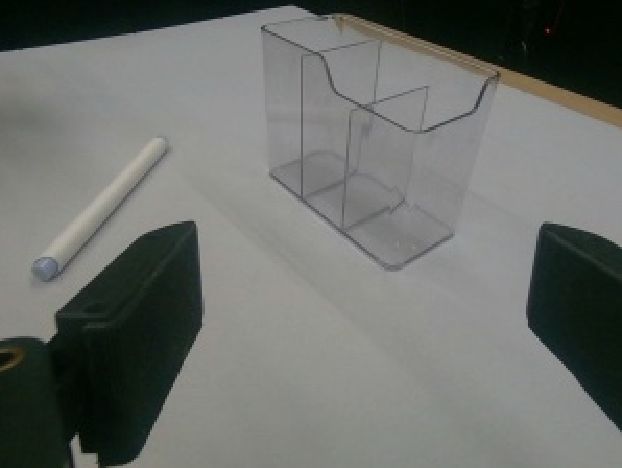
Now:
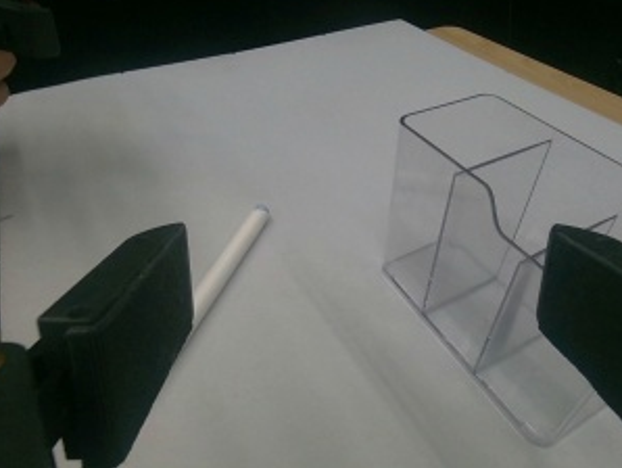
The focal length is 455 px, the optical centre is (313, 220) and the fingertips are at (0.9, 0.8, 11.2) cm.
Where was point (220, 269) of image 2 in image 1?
[121, 180]
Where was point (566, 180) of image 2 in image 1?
[395, 68]
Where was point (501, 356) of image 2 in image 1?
[363, 219]
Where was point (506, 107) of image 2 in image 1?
[349, 19]
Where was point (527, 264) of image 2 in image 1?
[359, 112]
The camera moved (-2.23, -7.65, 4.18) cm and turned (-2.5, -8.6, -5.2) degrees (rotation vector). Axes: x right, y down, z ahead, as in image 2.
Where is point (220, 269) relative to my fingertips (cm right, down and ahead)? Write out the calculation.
Same point in image 1: (121, 180)
Lens distortion: small
Without the rotation = (121, 180) rotated by (2.5, 8.6, 5.2) degrees = (201, 149)
Disparity in y = 149 - 269 = -120 px
Pixels from centre = 149 - 220 = -71 px
Depth = (focal length · move down - pixels from centre · move ahead) / disparity = (455 · (-7.65) - (-71) · 4.18) / (-120) = (-3480.75 - (-296.78)) / (-120) = -3183.97 / (-120) = 26.5 cm
Right of the camera = (x - centre x) · depth / focal length = (220 - 313) · 26.5 / 455 = -5.4 cm
Down from the camera = (y - centre y) · depth / focal length = (269 - 220) · 26.5 / 455 = 2.9 cm
From the fingertips = (right, down, depth) - fingertips = (-5.4, 2.9, 26.5) - (0.9, 0.8, 11.2) = (-6.3, 2.1, 15.3) cm
Would closing now pinch that exact spot? no
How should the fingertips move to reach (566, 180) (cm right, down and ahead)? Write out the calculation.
Same point in image 1: (395, 68)
Lens distortion: small
Without the rotation = (395, 68) rotated by (2.5, 8.6, 5.2) degrees = (485, 50)
Disparity in y = 50 - 180 = -130 px
Pixels from centre = 50 - 220 = -170 px
Depth = (focal length · move down - pixels from centre · move ahead) / disparity = (455 · (-7.65) - (-170) · 4.18) / (-130) = (-3480.75 - (-710.6)) / (-130) = -2770.15 / (-130) = 21.3 cm
Right of the camera ≈ 12.0 cm
Down from the camera ≈ -1.9 cm
From the fingertips = (right, down, depth) - fingertips = (12.0, -1.9, 21.3) - (0.9, 0.8, 11.2) = (11.1, -2.7, 10.1) cm
Would closing now pinch that exact spot? no
